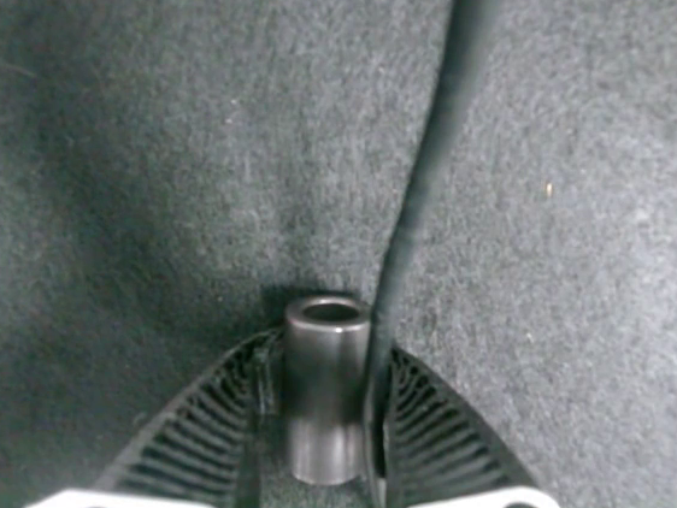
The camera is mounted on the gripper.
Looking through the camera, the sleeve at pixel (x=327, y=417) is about 11.1 cm away.
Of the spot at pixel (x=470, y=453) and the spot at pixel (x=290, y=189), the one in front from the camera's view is the spot at pixel (x=470, y=453).
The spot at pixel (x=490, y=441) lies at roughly 9.1 cm from the camera.
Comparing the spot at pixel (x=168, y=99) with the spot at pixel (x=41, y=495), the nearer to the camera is the spot at pixel (x=168, y=99).
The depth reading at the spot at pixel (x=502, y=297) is 11.3 cm.
